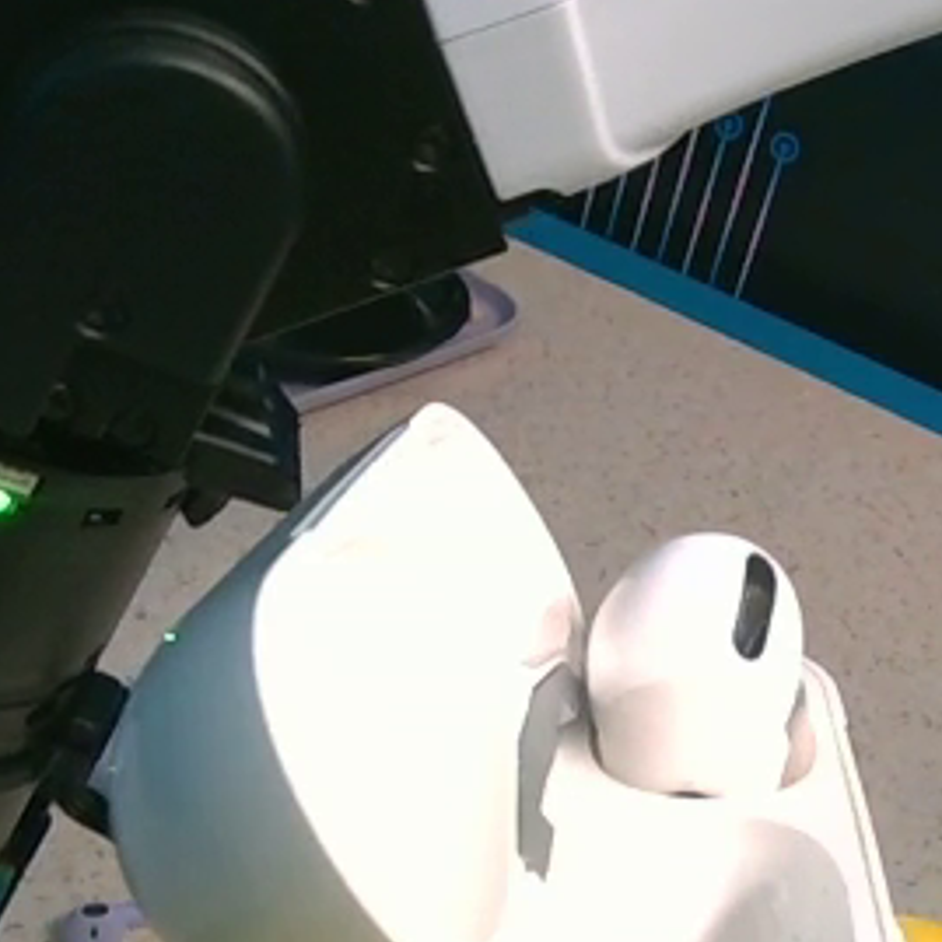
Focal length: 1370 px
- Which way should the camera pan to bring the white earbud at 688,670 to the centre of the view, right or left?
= right
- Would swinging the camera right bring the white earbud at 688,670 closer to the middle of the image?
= yes
